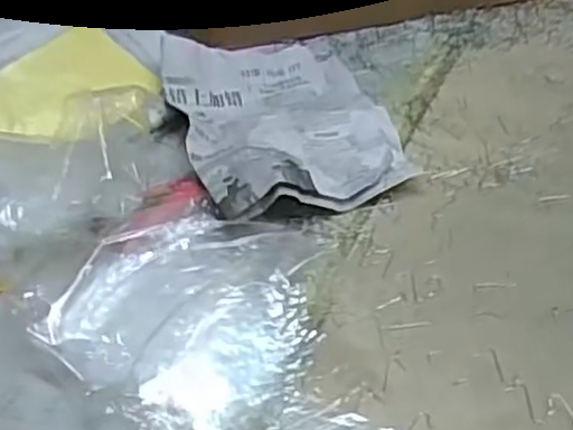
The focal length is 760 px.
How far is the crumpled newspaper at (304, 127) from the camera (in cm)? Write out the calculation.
Edge pixels: (189, 162), (413, 163)
Physical size ≈ 21.7 cm
Size in the image = sqrt((413 - 189)^2 + (163 - 162)^2) = 224 px
Depth = focal length * physical size / size in the image = 760 * 21.7 / 224 = 73.6 cm
